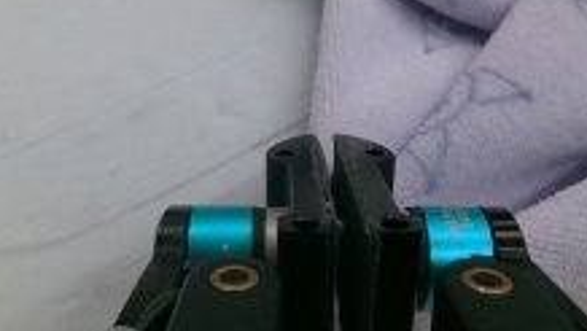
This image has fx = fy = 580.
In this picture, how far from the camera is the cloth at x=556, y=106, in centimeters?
11.8 cm.
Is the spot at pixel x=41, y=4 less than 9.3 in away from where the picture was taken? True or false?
True.
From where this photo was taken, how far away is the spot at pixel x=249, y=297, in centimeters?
6.7 cm.
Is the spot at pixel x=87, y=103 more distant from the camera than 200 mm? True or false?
False.
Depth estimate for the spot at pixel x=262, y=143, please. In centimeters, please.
12.9 cm.
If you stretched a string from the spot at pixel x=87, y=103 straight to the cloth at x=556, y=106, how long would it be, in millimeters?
98 mm.
